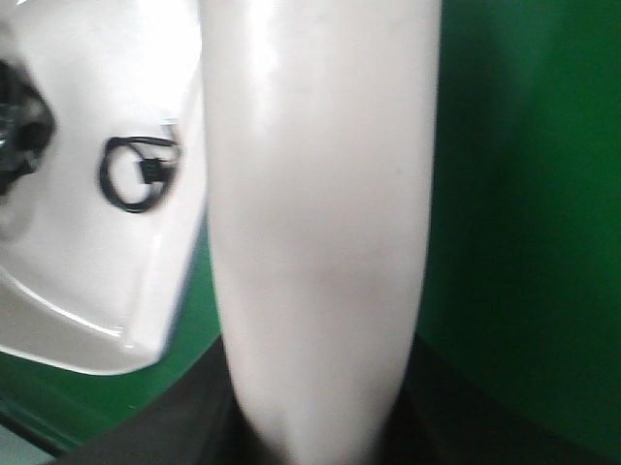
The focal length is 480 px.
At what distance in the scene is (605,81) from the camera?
0.821 ft

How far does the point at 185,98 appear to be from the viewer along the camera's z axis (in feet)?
0.905

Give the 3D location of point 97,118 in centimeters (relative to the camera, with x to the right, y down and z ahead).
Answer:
(-12.5, -5.8, 28.5)

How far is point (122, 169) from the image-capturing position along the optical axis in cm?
28.6

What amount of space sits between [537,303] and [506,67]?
12.9 centimetres

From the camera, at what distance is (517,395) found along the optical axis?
272 mm

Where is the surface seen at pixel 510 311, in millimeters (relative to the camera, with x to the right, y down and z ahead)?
(111, 53, 269)

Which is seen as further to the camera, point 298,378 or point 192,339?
point 192,339

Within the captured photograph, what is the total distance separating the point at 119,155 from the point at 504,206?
221 mm

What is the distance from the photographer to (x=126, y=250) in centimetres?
29.0

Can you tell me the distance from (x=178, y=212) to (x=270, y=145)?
0.218 metres

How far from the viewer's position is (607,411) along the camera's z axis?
0.874 ft

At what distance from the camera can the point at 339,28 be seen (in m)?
0.071

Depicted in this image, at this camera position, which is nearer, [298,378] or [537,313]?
[298,378]

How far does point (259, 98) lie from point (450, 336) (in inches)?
9.28

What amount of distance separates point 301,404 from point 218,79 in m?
0.053

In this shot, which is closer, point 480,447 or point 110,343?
point 480,447

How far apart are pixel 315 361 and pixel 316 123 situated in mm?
39

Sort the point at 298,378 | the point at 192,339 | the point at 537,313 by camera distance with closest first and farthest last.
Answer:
the point at 298,378 → the point at 537,313 → the point at 192,339

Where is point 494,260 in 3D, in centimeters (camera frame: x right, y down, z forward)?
(10.2, 2.4, 26.7)

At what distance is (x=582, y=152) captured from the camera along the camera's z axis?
255 millimetres

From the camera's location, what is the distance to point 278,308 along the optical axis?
0.263 feet

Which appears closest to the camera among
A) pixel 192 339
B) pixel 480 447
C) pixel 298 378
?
pixel 480 447
